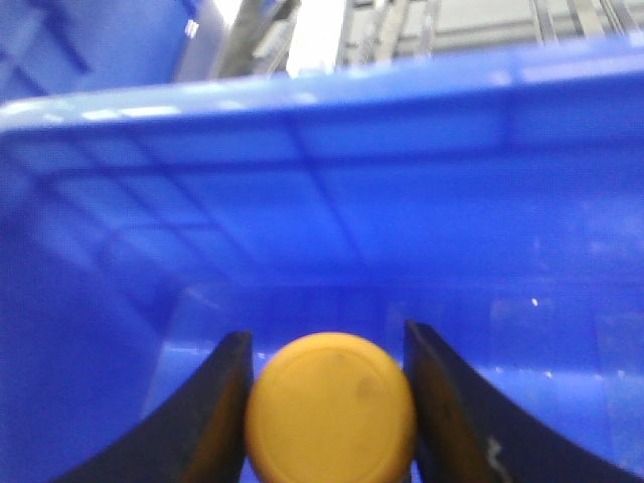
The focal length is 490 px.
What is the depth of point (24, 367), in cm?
22.2
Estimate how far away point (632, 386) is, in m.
0.23
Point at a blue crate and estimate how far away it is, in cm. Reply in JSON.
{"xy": [459, 193], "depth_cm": 19.4}
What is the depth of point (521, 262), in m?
0.24
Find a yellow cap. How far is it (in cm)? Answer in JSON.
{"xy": [332, 417], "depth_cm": 9.3}
